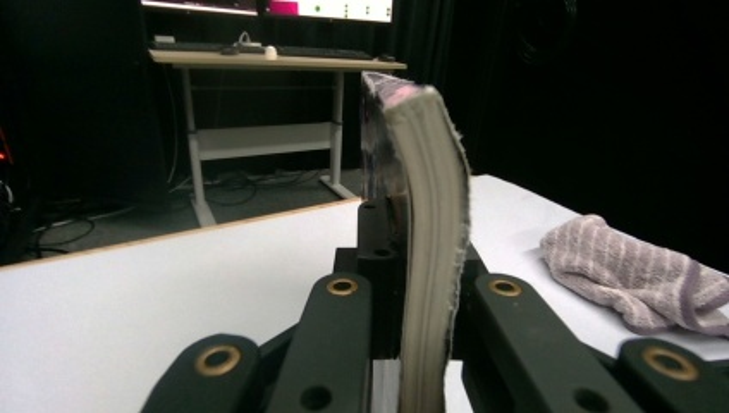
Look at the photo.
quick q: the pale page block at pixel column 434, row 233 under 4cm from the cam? No.
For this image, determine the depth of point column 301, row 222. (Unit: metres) That's 0.467m.
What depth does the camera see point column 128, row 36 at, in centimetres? Depth: 124.2cm.
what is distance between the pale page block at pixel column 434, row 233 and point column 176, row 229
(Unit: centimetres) Just about 171.2cm.
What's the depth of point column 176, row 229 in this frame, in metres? 1.570m, roughly.
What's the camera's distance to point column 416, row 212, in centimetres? About 6.0cm from the camera.
